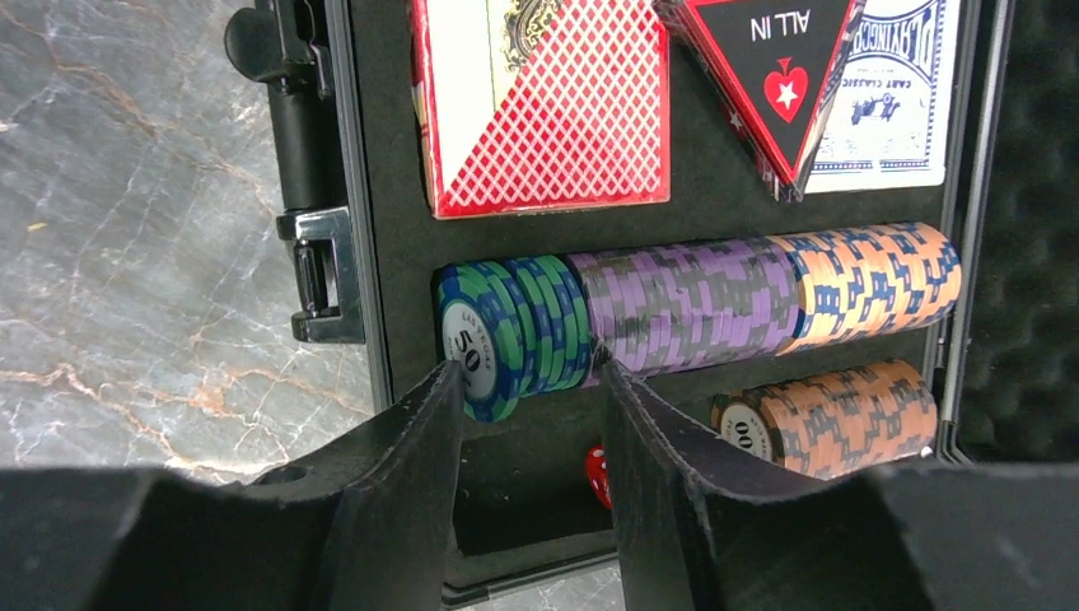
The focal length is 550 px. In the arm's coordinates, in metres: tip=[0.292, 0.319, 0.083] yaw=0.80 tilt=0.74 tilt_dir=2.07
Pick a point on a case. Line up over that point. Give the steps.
Case: pixel (369, 242)
Going straight down, the gripper lands at: (530, 369)
Gap right in the picture ≈ -0.041 m
Gap up in the picture ≈ 0.035 m
Picture right, in the arm's axes = (cos(yaw), sin(yaw)) = (cos(0.80), sin(0.80)) = (0.697, 0.717)
Picture up, in the arm's axes = (-sin(yaw), cos(yaw)) = (-0.717, 0.697)
Move = gap right × picture right + gap up × picture up = -0.041 × (0.697, 0.717) + 0.035 × (-0.717, 0.697) = (-0.054, -0.005) m
New position = tip + move = (0.292, 0.319) + (-0.054, -0.005) = (0.238, 0.314) m
Distance to move = √((-0.054)² + (-0.005)²) = 0.054 m
Lined up before moving (within 0.02 m)? 0.054 ≥ 0.02, so no
